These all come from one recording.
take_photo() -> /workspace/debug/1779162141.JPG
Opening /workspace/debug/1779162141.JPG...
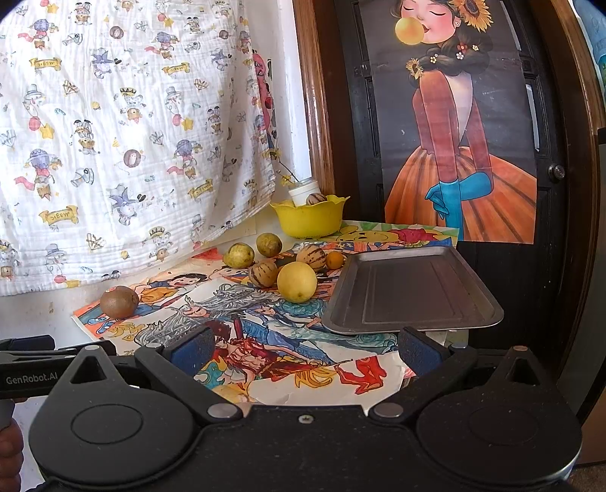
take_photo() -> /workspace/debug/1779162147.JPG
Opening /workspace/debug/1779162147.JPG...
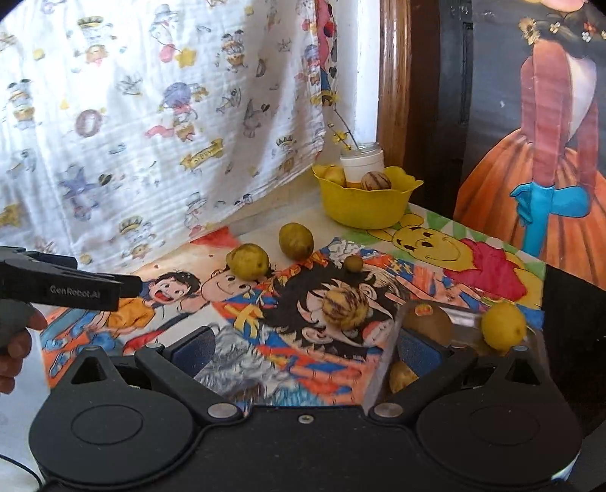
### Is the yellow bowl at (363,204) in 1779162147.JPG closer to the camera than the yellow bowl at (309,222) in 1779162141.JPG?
yes

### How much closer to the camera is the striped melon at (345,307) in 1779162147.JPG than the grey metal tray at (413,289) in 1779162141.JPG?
8 centimeters

